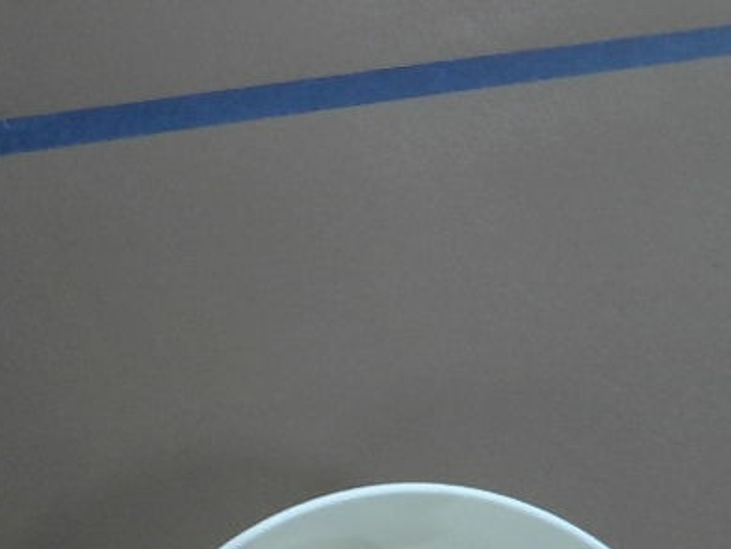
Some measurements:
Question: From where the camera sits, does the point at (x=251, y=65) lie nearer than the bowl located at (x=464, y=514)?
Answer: no

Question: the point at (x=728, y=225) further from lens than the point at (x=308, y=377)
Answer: yes

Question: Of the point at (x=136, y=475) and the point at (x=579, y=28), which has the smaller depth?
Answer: point at (x=136, y=475)

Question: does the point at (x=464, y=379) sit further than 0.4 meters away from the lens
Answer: no

